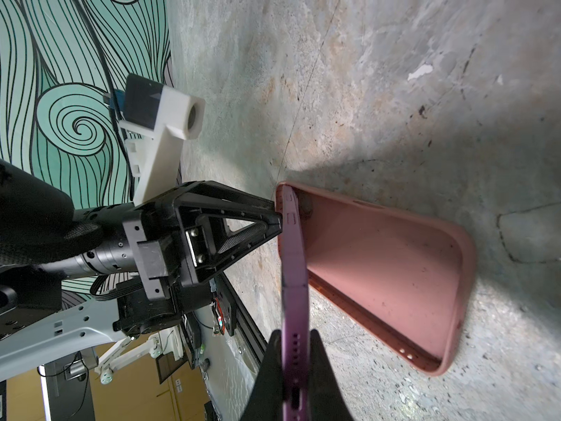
Question: Do you think the point at (460, 87) or the point at (152, 187) is closer to the camera?
Answer: The point at (460, 87)

Question: Say how far the point at (21, 86) is from the point at (277, 116). Report lengths in centimeters.
Answer: 57.1 centimetres

Question: Which of the two, the point at (413, 190) or the point at (277, 116), is further from the camera?
Answer: The point at (277, 116)

Question: The point at (352, 394) is how far from the point at (287, 119)? Report lengths in centimeters.
Answer: 21.0 centimetres

